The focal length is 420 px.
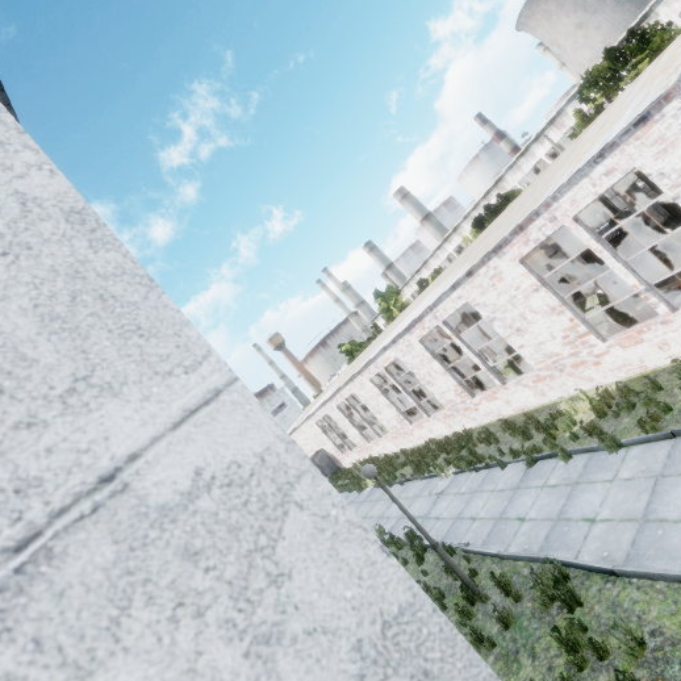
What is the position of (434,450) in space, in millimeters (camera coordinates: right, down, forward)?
(4222, 4859, 19307)

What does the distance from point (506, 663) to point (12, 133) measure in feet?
30.2

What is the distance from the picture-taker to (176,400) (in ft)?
3.01

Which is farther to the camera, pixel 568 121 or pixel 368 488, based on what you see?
pixel 568 121

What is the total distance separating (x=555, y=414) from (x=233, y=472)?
13.7 metres

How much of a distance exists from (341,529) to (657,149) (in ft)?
33.5

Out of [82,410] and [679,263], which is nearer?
[82,410]

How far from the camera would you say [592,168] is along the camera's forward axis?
893cm

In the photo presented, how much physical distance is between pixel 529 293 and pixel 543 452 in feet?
14.5

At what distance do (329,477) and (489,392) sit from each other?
2191cm

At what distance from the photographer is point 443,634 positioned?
913mm

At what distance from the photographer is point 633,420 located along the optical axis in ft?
32.2

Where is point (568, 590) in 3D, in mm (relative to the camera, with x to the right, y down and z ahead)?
(3626, 3950, 7002)

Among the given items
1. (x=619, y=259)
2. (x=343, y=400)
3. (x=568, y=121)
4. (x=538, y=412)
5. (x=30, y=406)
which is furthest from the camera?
(x=568, y=121)

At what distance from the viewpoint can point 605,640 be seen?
6249mm

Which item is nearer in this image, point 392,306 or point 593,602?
point 593,602

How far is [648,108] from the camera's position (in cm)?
764

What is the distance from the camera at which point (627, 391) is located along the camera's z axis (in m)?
10.6

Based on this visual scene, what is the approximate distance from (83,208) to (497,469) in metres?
13.9

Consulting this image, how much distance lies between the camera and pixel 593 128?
39.5ft

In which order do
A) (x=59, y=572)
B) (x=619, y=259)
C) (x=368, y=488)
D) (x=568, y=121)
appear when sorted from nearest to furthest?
(x=59, y=572) < (x=619, y=259) < (x=368, y=488) < (x=568, y=121)

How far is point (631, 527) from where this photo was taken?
7.44 meters

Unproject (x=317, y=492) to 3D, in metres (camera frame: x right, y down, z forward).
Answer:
(-0.05, 0.32, 0.94)
